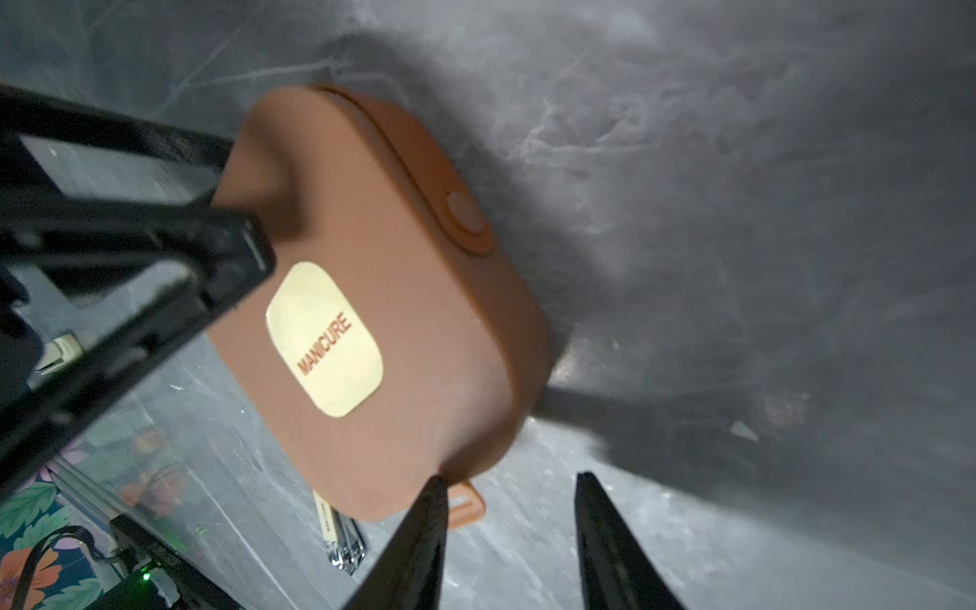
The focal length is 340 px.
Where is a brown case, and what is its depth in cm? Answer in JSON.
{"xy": [351, 185], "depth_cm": 8.2}
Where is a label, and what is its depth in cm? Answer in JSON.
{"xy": [323, 341], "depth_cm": 9.9}
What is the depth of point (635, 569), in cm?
6.3
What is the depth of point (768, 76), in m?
0.07
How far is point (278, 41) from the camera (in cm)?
11.0
